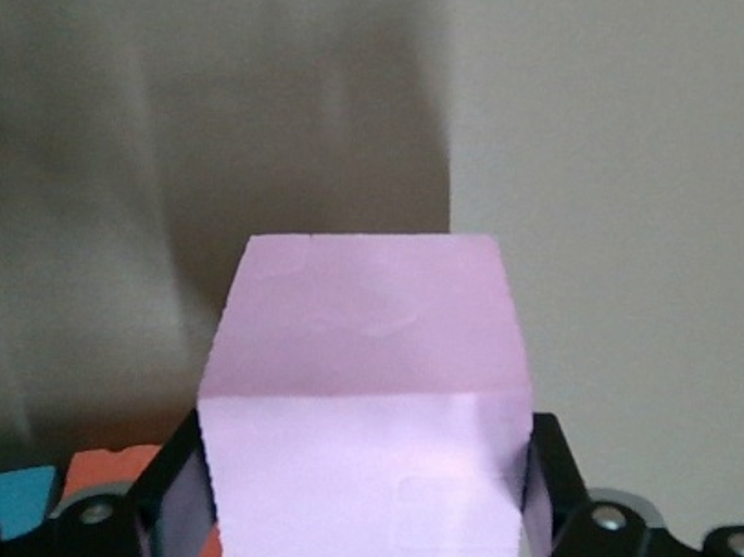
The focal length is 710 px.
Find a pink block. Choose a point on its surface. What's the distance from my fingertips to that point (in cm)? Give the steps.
Where the fingertips would meet: at (373, 465), depth ≈ 16.4 cm
Pink block: at (365, 400), depth ≈ 13.1 cm
Forward = object depth − fingertip depth = 13.1 − 16.4 = -3.3 cm
Right of the fingertips ≈ 0.1 cm
Down from the fingertips ≈ -2.5 cm
Straight-line distance = √(forward² + right² + down²) = √((-3.3)² + 0.1² + (-2.5)²) = 4.1 cm
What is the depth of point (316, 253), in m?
0.17
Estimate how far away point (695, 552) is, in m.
0.11
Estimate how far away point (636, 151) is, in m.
0.22
